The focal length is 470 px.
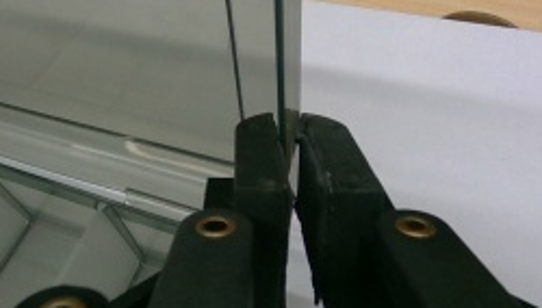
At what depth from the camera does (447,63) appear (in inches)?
8.15

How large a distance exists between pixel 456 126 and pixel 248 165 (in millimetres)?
132

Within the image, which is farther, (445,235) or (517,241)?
(517,241)

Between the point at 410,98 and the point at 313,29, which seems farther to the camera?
the point at 313,29

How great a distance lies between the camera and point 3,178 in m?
0.15

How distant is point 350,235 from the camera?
2.99 inches

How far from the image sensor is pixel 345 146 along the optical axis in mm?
91

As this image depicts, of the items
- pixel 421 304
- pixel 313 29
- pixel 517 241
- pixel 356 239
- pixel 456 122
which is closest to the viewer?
pixel 421 304

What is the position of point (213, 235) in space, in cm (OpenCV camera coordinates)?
(-0.8, 1.1, 6.7)

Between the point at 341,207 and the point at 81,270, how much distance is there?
3.29 inches

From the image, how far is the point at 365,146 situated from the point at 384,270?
0.12 metres

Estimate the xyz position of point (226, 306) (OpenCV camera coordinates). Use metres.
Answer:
(-0.005, 0.018, 0.055)

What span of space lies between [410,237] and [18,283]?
146mm

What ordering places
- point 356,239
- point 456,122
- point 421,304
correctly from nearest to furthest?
point 421,304
point 356,239
point 456,122

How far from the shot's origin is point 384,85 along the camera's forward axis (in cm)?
20.3

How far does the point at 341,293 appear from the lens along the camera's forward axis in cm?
7.9

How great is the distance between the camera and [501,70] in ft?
0.67

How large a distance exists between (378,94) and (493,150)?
0.05 metres

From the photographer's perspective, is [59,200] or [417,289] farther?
[59,200]

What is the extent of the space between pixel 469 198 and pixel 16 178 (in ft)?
0.50

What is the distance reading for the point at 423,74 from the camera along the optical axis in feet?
0.67

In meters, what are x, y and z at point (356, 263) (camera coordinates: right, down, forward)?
(0.014, 0.017, 0.077)

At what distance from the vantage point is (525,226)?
16.4 cm
